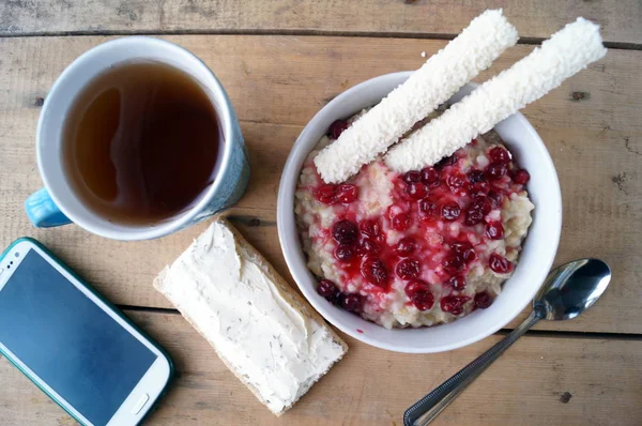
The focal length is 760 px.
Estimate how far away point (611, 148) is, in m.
0.52
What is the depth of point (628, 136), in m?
0.52
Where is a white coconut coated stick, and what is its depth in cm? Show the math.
Pixel: (500, 97)
Edges: (393, 168), (598, 31)
Span in the image = √((598 − 393)² + (168 − 31)²) = 247 px
Actual span ≈ 13.5 cm
Distance = focal length × actual span ÷ span in the image = 760 × 13.5 ÷ 247 = 41.5 cm
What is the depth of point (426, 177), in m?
0.44
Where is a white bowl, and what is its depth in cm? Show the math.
Pixel: (513, 288)
Edges: (279, 187), (551, 264)
Span in the image = √((551 − 279)² + (264 − 187)²) = 283 px
Actual span ≈ 16.8 cm
Distance = focal length × actual span ÷ span in the image = 760 × 16.8 ÷ 283 = 45.1 cm
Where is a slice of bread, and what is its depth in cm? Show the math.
Pixel: (250, 317)
Edges: (188, 248), (312, 383)
Span in the image = √((312 − 188)² + (383 − 248)²) = 183 px
Actual span ≈ 12.3 cm
Distance = focal length × actual span ÷ span in the image = 760 × 12.3 ÷ 183 = 51.1 cm
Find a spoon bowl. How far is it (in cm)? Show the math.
Pixel: (571, 289)
Edges: (536, 313), (608, 265)
Span in the image = √((608 − 536)² + (313 − 265)²) = 87 px
Actual span ≈ 5.8 cm
Distance = focal length × actual span ÷ span in the image = 760 × 5.8 ÷ 87 = 50.7 cm
